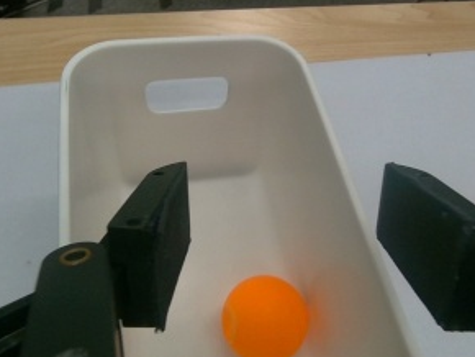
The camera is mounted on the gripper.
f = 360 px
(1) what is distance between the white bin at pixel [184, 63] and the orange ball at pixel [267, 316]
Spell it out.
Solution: Five inches
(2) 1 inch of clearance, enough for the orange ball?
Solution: No
